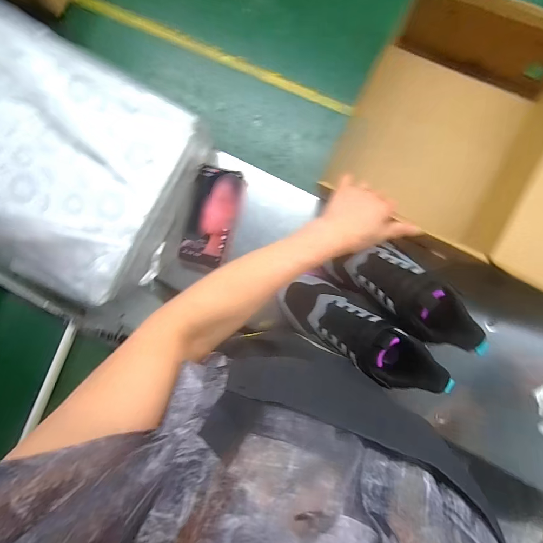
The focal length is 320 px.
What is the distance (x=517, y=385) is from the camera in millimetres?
513

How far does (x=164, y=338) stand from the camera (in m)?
0.269

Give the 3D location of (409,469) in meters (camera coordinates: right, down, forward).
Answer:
(0.085, 0.122, 0.197)

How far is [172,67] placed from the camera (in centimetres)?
59.2

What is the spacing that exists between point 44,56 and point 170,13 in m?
0.233

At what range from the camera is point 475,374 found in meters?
0.557

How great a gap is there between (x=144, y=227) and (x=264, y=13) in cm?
44.5

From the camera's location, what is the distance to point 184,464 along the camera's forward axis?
15.7 centimetres

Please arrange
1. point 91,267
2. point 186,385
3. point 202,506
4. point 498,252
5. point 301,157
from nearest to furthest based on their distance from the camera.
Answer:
point 202,506 → point 186,385 → point 498,252 → point 91,267 → point 301,157

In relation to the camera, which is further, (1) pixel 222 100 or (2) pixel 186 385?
(1) pixel 222 100

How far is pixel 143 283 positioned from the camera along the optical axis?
0.520m

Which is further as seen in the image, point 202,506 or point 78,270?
point 78,270

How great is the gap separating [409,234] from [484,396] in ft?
1.147

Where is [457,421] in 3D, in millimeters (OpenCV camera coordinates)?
(328, 264, 562)

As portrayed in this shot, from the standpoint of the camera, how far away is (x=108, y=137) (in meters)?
0.468

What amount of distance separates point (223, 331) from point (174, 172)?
0.893ft

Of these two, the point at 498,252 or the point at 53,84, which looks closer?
the point at 498,252

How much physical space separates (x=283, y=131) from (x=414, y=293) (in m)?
0.348

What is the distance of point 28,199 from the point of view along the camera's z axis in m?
0.478

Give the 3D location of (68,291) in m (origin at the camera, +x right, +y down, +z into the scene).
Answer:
(-0.320, 0.031, 0.504)

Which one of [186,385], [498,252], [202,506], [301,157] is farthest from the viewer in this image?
[301,157]

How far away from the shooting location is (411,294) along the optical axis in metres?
0.365

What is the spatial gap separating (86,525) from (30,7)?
801 mm
